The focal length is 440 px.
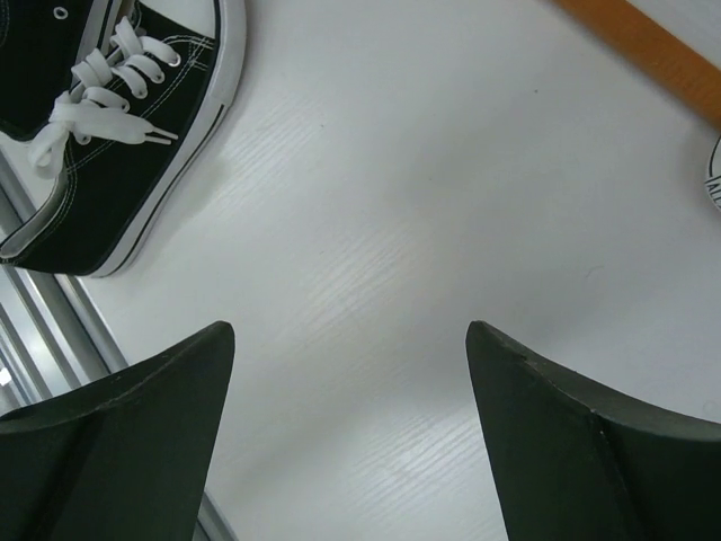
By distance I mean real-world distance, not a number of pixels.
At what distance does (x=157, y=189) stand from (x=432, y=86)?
8.28 inches

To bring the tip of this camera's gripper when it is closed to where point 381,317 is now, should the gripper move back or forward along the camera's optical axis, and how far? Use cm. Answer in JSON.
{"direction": "forward", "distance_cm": 15.2}

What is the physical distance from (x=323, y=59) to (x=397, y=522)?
0.326 meters

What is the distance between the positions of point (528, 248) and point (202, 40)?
0.261 meters

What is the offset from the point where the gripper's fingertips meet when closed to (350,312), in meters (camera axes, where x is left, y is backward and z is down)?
(0.003, -0.158, 0.007)

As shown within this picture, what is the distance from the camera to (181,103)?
30.7 centimetres

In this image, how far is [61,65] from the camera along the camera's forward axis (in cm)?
30.4

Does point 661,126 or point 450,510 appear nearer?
point 661,126

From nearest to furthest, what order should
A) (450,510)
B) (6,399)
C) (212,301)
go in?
(450,510) → (212,301) → (6,399)

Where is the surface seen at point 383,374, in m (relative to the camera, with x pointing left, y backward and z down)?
(-0.016, -0.300, 0.068)

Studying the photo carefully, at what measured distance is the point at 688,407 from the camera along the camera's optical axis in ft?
0.839

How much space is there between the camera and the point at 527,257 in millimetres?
279

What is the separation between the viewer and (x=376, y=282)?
303mm

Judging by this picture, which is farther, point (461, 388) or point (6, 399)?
point (6, 399)

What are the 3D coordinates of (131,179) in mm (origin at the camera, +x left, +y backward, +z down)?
(162, -310, -67)

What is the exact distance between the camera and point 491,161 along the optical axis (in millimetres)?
286

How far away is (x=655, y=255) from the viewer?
262mm

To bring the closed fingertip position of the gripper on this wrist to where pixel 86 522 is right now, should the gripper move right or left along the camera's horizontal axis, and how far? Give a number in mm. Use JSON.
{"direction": "left", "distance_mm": 40}

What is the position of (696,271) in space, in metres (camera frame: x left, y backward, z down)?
(-0.198, -0.256, -0.002)

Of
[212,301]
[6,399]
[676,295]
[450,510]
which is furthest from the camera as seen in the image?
[6,399]

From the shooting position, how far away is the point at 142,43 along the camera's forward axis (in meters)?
0.294

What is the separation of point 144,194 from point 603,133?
313 mm

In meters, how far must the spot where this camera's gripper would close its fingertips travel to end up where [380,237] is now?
0.161

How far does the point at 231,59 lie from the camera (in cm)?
31.3

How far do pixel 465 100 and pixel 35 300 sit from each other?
1.258ft

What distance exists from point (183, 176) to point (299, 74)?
118 millimetres

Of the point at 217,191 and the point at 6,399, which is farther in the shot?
the point at 6,399
